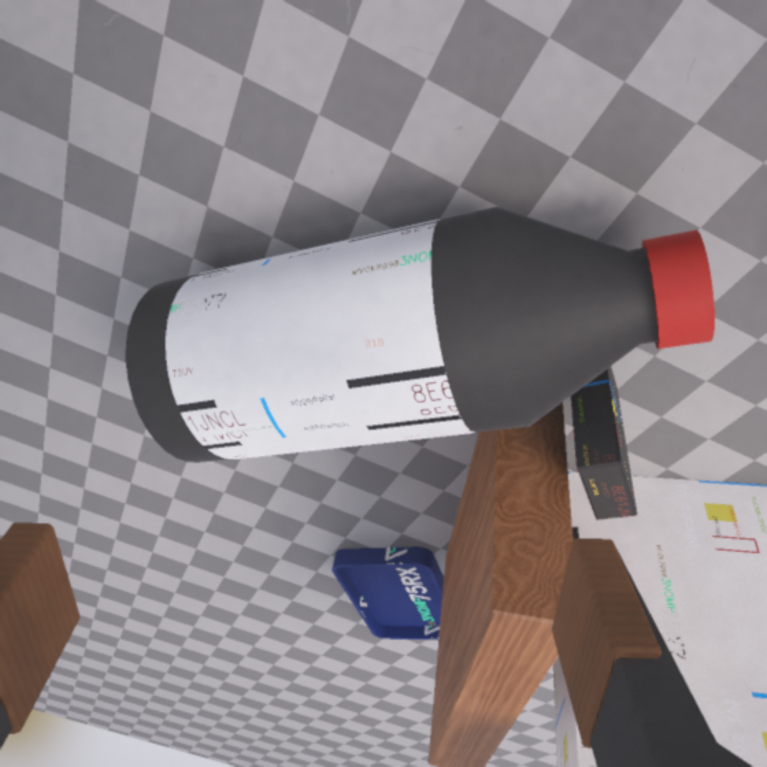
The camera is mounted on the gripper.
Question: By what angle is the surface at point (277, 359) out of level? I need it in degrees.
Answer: 36°

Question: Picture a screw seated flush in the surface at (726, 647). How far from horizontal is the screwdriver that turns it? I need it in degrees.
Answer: 0°

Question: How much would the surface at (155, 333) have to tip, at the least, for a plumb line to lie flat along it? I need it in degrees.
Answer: 27°

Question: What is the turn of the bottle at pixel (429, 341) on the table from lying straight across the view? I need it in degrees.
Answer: 19°

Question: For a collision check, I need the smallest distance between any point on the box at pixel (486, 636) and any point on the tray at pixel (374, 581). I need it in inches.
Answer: 0.3 inches

